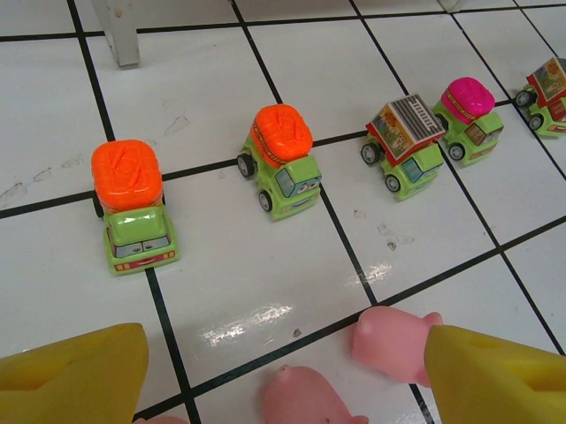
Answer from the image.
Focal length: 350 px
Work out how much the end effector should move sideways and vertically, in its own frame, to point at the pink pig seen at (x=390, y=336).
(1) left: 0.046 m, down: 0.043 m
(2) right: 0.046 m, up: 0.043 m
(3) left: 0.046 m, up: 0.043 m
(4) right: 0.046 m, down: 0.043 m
4
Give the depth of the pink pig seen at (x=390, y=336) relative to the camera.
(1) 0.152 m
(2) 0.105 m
1
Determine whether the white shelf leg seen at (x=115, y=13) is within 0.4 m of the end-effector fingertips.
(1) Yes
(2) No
1
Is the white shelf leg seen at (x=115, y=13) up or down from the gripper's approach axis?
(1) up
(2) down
1
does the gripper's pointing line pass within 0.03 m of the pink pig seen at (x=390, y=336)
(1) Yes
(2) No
2
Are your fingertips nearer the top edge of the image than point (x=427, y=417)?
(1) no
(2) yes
2
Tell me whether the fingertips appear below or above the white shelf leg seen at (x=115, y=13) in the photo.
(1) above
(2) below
2
